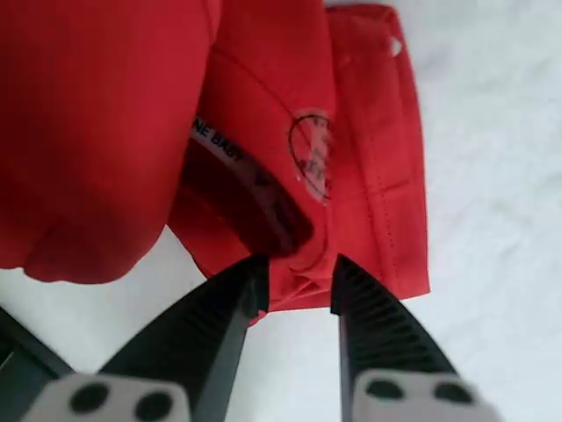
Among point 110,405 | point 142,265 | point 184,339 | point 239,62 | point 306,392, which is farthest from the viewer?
point 306,392

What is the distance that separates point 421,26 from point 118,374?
0.124m

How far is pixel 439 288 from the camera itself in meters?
0.170

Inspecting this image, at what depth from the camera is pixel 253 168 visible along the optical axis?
0.127m

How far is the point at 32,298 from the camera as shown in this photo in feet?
0.601

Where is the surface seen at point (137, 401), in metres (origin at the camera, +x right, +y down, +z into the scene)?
(-0.028, 0.034, 0.072)

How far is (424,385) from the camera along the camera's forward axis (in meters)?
0.076

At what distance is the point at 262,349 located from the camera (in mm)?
194

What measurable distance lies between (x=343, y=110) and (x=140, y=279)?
114 mm

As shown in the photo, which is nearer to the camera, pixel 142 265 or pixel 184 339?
pixel 184 339

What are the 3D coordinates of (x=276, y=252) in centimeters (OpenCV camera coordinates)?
(-0.5, 1.5, 13.9)

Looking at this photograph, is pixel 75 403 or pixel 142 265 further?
pixel 142 265

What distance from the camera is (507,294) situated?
0.169m

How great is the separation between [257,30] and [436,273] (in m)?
0.118

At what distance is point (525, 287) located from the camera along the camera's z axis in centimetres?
16.7

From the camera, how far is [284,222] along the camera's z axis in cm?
13.6

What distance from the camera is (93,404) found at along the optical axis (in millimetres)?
70

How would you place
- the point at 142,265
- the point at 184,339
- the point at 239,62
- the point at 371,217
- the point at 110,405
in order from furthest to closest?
1. the point at 142,265
2. the point at 371,217
3. the point at 239,62
4. the point at 184,339
5. the point at 110,405

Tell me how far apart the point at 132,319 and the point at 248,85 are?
0.420 feet

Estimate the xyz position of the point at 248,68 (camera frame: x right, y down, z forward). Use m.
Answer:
(-0.012, -0.041, 0.114)

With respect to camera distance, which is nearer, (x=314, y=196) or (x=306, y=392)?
(x=314, y=196)

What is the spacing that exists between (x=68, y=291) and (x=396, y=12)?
0.570 ft
